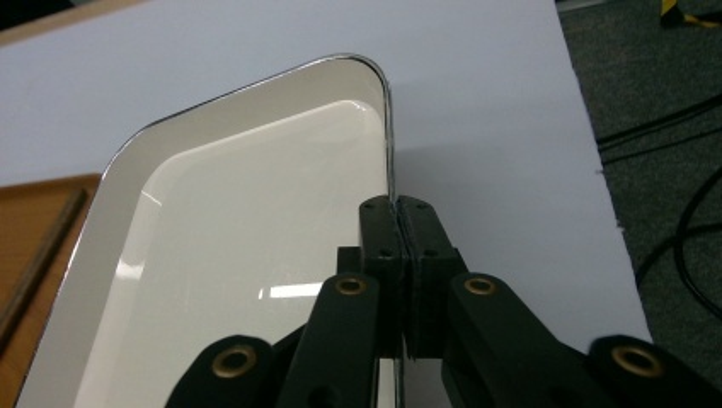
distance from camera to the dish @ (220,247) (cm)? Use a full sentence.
The dish @ (220,247) has a depth from the camera of 15.9 centimeters.

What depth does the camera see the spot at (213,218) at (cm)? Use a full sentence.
The distance from the camera to the spot at (213,218) is 16.6 centimeters.

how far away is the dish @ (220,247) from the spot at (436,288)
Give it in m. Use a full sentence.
The vector from the spot at (436,288) to the dish @ (220,247) has a length of 0.113 meters.

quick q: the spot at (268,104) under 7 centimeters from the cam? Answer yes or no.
No

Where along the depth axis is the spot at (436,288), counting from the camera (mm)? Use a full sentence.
In this image, the depth of the spot at (436,288) is roughly 75 millimeters.

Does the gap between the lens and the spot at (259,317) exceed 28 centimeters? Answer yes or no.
No

